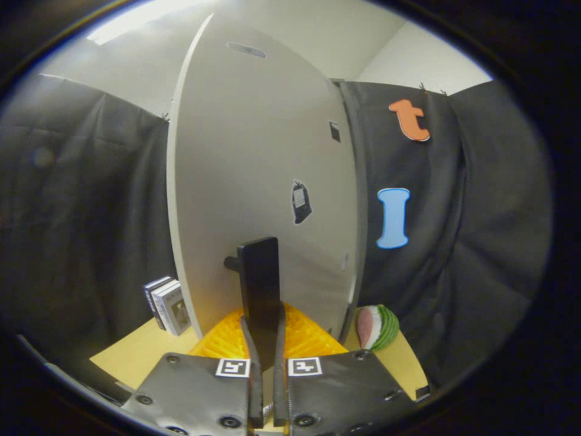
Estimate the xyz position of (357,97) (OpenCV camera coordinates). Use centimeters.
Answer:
(33.2, -64.3, 72.8)

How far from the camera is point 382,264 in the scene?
0.83 metres

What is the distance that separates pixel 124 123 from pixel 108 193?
0.43 meters

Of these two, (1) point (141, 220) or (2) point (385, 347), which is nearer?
(2) point (385, 347)

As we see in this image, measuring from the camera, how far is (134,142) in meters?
0.70

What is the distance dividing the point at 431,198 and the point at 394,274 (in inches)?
16.97

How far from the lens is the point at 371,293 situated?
2.825ft

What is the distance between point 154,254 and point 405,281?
1267mm

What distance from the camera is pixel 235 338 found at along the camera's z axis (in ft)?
0.28

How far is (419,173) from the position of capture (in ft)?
2.36

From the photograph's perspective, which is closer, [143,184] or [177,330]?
[177,330]

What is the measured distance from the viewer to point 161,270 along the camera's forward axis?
84.7 cm

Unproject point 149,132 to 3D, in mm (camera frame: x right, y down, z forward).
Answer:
(-758, -564, 792)

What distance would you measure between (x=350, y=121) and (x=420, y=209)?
636mm

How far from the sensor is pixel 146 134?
0.78 metres

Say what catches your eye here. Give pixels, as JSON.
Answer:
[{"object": "shoe cabinet door", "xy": [251, 181]}, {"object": "orange mat", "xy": [305, 339]}]

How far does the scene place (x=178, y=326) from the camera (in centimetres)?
58.3
